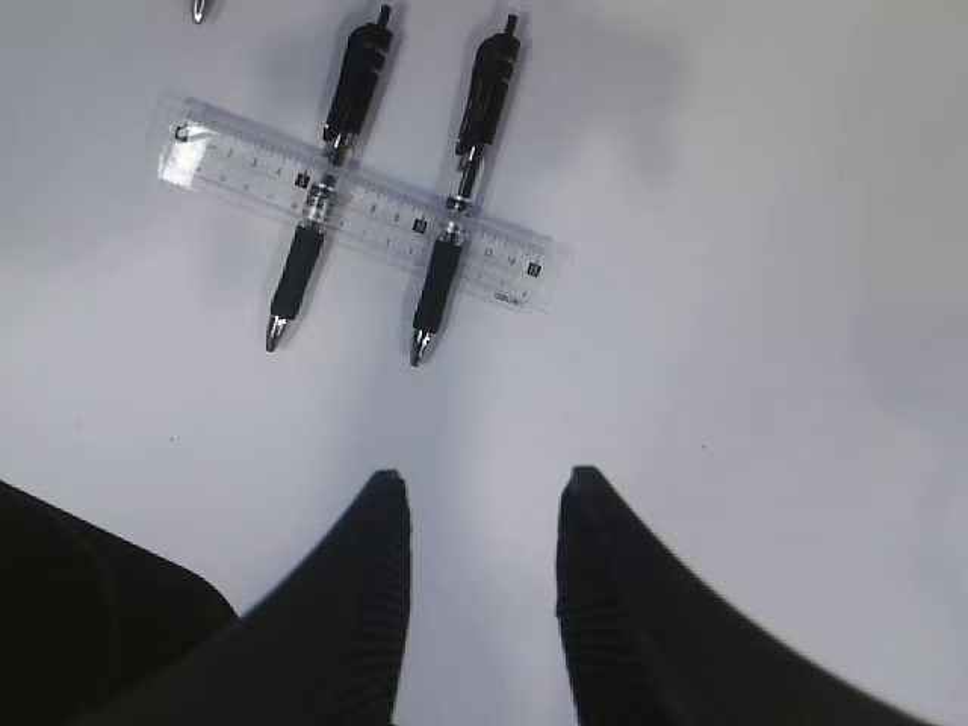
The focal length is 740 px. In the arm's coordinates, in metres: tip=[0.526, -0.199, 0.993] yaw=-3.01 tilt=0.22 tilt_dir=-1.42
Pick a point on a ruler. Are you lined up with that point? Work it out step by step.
Ruler: at (217, 152)
Spot straight below the gripper: (473, 297)
Offset right in the picture ≈ -0.104 m
Offset up in the picture ≈ 0.060 m
Picture right, in the arm's axes = (cos(yaw), sin(yaw)) = (cos(-3.01), sin(-3.01)) = (-0.991, -0.131)
Picture up, in the arm's axes = (-sin(yaw), cos(yaw)) = (0.131, -0.991)
Move = offset right × picture right + offset up × picture up = -0.104 × (-0.991, -0.131) + 0.060 × (0.131, -0.991) = (0.111, -0.046) m
Target = tip + move = (0.526, -0.199) + (0.111, -0.046) = (0.637, -0.245) m
Length of the move = √(0.111² + (-0.046)²) = 0.120 m
Lined up (within 0.02 m)? 0.120 ≥ 0.02, so no
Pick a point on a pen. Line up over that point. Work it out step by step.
Pen: at (495, 59)
Spot straight below the gripper: (473, 297)
Offset right in the picture ≈ 0.010 m
Offset up in the picture ≈ 0.096 m
Picture right, in the arm's axes = (cos(yaw), sin(yaw)) = (cos(-3.01), sin(-3.01)) = (-0.991, -0.131)
Picture up, in the arm's axes = (-sin(yaw), cos(yaw)) = (0.131, -0.991)
Move = offset right × picture right + offset up × picture up = 0.010 × (-0.991, -0.131) + 0.096 × (0.131, -0.991) = (0.003, -0.096) m
Target = tip + move = (0.526, -0.199) + (0.003, -0.096) = (0.529, -0.295) m
Length of the move = √(0.003² + (-0.096)²) = 0.096 m
Lined up before moving (within 0.02 m)? 0.096 ≥ 0.02, so no
